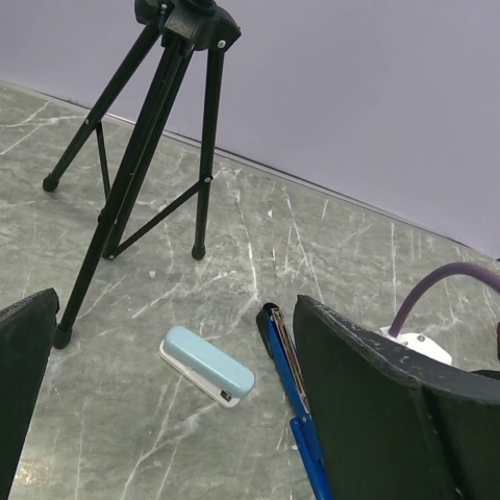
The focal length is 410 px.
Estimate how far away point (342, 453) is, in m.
0.101
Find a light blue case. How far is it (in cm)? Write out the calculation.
Pixel: (207, 365)
Edge pixels: (164, 338), (246, 395)
Span in pixels = √((246 - 164)² + (395 - 338)²) = 100 px
Real span ≈ 10.2 cm
Depth = focal length · real span / span in pixels = 410 · 10.2 / 100 = 41.8 cm
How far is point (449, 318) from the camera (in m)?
0.679
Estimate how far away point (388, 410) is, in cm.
7.7
